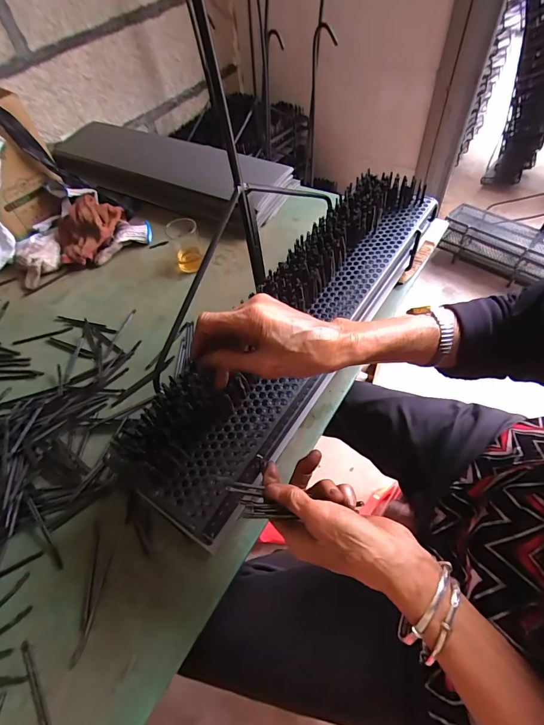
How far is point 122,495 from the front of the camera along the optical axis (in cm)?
43.7

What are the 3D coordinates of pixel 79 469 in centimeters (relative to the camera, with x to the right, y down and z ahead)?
(-25.4, 14.1, 47.1)

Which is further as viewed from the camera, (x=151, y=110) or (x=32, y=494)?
(x=151, y=110)

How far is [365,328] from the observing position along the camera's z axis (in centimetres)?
32.8

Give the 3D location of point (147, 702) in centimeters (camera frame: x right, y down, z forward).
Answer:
(-11.6, 31.8, 33.3)

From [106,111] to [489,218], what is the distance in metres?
1.417

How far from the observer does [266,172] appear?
77.5 centimetres

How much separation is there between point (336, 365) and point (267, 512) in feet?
0.485

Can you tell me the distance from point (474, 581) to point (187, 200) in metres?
0.796

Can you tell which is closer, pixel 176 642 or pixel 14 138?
pixel 176 642

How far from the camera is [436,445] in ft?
1.632

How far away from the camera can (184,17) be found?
1128 millimetres

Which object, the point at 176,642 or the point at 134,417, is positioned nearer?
the point at 176,642

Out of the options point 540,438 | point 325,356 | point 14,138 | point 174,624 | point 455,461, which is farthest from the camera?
point 14,138

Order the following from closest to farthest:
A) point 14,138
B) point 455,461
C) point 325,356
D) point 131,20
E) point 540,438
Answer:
point 325,356, point 540,438, point 455,461, point 14,138, point 131,20

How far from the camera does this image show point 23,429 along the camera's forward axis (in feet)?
1.672

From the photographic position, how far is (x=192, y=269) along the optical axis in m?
0.693

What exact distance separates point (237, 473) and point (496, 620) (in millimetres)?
259

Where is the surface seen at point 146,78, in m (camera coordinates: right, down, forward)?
(-0.398, -0.904, 1.136)

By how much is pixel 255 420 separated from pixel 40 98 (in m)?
1.124

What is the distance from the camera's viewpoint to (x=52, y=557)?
0.417 metres

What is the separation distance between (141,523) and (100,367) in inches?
10.53

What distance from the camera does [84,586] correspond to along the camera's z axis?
39.8cm
